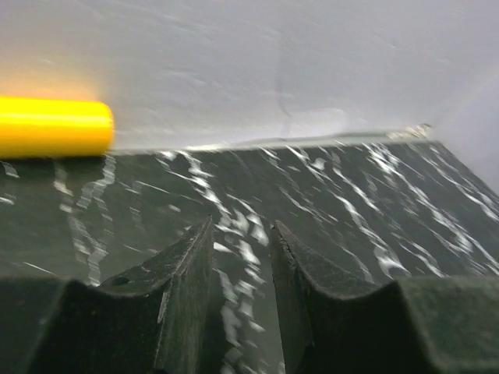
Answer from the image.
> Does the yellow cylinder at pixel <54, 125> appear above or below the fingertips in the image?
In the image, the yellow cylinder at pixel <54, 125> is above the fingertips.
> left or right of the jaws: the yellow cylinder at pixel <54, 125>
My answer: left.
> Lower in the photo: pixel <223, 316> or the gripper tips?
Pixel <223, 316> is lower in the photo.
